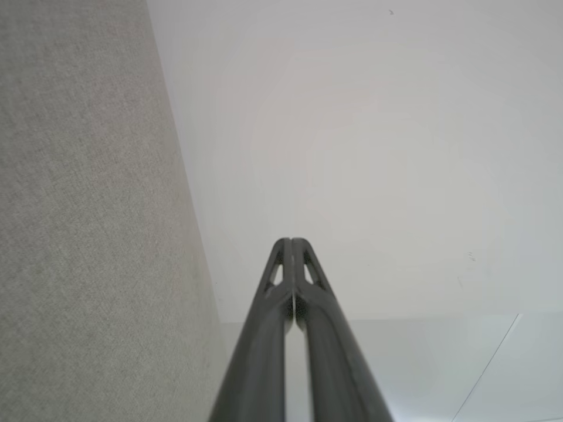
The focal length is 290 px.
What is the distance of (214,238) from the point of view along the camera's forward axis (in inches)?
28.30

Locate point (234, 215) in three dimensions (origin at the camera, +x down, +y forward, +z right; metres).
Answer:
(0.009, 0.678, -0.110)

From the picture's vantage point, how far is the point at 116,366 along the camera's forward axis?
0.769 feet

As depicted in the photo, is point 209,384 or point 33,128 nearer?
point 33,128

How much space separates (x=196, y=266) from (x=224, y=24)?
1.303 feet

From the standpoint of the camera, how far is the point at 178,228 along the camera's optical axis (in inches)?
14.38

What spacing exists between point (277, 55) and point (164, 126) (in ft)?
0.85

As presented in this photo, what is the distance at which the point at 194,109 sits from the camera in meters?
0.55

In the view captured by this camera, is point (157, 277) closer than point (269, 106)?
Yes

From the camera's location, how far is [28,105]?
0.532 ft

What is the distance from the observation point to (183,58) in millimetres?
500

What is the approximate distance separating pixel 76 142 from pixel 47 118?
25mm

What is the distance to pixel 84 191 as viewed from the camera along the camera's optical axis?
0.20m

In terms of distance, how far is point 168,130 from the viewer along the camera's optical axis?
0.36m

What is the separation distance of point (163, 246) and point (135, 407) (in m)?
0.15

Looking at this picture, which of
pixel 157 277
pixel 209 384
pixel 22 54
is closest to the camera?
pixel 22 54

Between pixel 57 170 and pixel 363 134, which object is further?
pixel 363 134

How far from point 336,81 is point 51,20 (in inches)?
16.43

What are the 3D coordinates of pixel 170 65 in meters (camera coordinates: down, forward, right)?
(-0.257, 0.506, -0.196)

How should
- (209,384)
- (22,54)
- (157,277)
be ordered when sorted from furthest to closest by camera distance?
(209,384)
(157,277)
(22,54)

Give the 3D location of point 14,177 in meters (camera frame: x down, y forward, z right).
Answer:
(-0.018, 0.154, -0.142)

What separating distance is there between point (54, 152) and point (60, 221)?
4.3 cm

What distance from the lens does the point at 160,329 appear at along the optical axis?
307 millimetres
